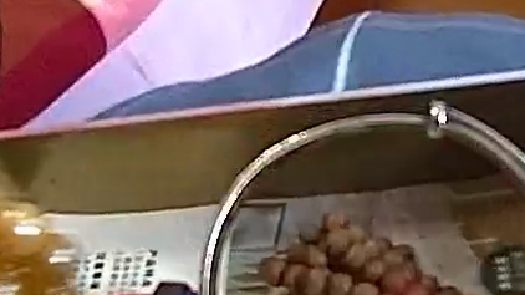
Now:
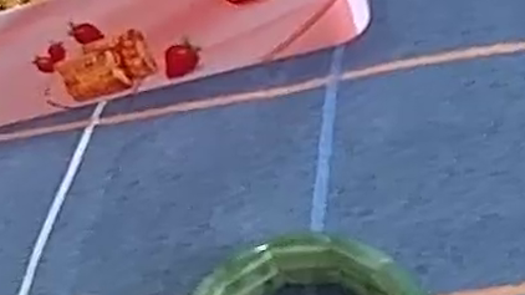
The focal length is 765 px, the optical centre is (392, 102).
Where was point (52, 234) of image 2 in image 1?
out of view
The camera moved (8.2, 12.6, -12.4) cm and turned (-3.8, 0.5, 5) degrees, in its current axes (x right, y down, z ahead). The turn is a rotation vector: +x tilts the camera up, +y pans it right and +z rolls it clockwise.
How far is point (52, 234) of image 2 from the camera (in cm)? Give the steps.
In image 1: out of view, so can't triangulate
Depth by eye ≈ 22.2 cm
